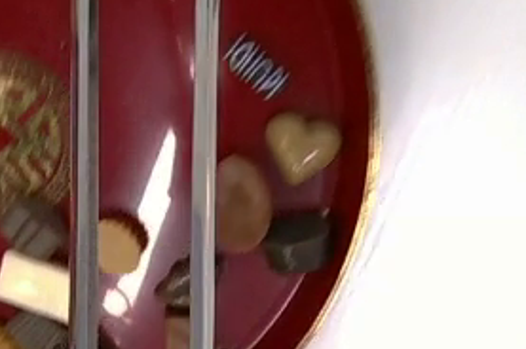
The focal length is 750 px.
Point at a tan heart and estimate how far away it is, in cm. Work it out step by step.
Pixel: (302, 146)
Endpoints: (274, 157), (337, 126)
Size in pixels = √((337 - 274)² + (157 - 126)²) = 70 px
Physical size ≈ 2.7 cm
Distance from the camera = focal length × physical size / size in pixels = 750 × 2.7 / 70 = 28.9 cm
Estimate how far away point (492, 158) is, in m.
0.295
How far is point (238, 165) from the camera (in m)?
0.289
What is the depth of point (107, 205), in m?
0.315
